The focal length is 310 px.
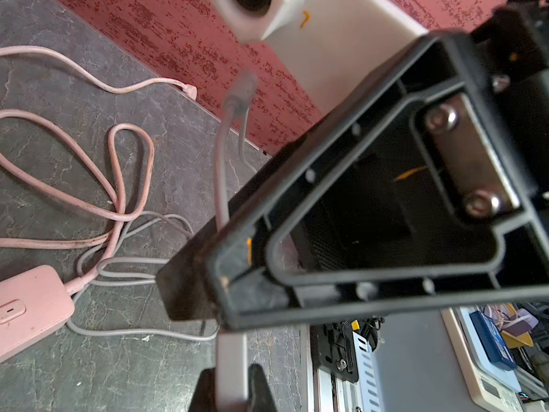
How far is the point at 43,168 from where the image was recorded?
28.7 centimetres

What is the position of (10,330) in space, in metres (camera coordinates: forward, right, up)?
(0.186, -0.175, -0.077)

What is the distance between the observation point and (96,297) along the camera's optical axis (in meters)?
0.261

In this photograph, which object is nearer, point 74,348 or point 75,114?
point 74,348

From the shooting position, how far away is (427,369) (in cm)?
55.5

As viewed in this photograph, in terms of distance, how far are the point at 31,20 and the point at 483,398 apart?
87.9cm

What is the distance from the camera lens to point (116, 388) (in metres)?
0.236

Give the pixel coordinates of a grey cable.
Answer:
[124, 283]

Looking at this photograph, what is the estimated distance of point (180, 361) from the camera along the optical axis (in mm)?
284

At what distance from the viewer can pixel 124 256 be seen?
0.295 meters

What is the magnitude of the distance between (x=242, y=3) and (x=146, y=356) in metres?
0.264

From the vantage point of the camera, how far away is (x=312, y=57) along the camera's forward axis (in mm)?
133

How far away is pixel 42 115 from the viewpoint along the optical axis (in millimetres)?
319

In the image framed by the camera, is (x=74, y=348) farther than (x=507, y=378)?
No

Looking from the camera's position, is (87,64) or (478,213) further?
(87,64)

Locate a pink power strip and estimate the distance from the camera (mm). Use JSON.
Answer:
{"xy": [16, 303], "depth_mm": 194}

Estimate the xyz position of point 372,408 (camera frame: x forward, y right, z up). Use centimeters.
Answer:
(42.0, 11.8, -23.7)

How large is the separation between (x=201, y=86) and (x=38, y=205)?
1.338 ft

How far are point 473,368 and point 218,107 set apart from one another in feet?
2.111
